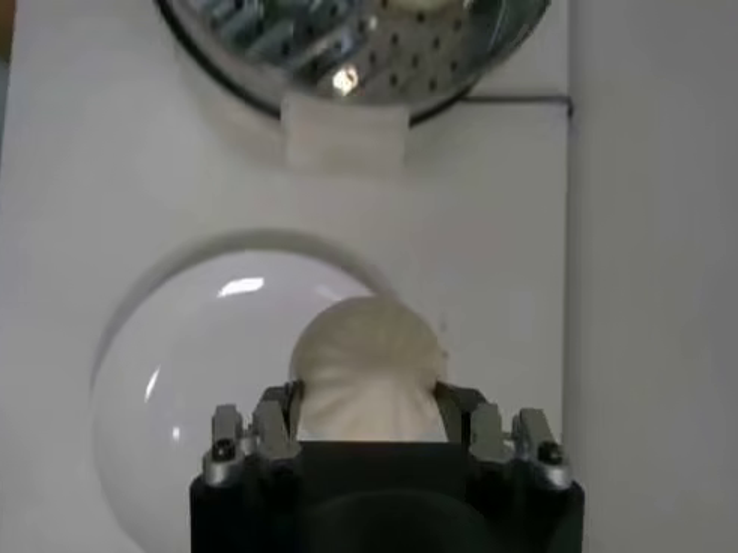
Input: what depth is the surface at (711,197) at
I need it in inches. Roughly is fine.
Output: 17
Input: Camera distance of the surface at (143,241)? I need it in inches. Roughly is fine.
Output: 18
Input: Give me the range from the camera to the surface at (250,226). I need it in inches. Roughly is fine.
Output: 19
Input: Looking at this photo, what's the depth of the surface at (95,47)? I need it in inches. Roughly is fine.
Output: 18
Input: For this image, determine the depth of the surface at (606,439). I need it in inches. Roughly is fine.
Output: 21
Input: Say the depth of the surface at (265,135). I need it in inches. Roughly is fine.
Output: 20
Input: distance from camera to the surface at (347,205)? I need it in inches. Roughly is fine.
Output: 20
